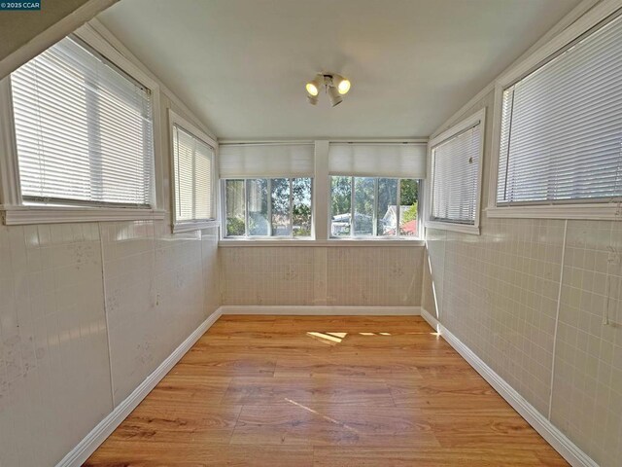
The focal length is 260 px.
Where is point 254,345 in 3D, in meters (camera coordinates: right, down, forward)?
(-0.55, 1.08, 2.45)

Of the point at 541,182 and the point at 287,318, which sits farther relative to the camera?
the point at 287,318

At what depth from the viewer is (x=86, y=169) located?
1.39m

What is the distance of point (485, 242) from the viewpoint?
2.02 m

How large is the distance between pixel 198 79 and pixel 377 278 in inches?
107

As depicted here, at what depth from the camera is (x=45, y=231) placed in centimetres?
114

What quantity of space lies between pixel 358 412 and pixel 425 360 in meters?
0.90

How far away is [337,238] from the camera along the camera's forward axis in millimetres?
3217

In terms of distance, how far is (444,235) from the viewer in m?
2.66

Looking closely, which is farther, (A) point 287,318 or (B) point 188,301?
(A) point 287,318

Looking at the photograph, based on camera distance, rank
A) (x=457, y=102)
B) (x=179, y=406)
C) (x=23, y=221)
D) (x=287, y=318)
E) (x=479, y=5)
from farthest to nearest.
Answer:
(x=287, y=318)
(x=457, y=102)
(x=179, y=406)
(x=479, y=5)
(x=23, y=221)

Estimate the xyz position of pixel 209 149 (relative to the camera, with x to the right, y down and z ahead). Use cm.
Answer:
(-115, -95, 290)

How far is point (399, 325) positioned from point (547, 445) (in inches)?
59.7

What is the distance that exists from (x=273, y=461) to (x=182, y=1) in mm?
2399

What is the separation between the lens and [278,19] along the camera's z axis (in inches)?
56.4

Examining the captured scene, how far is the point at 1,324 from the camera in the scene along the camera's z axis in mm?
974

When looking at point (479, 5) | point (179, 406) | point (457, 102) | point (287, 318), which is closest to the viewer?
point (479, 5)

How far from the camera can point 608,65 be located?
3.93 ft

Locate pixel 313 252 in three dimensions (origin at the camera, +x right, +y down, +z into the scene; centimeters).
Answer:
(3, 24, 317)

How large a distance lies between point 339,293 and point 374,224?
0.98 meters

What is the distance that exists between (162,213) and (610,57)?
2754 mm

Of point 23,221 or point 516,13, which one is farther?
point 516,13

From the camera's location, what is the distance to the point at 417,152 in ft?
10.1
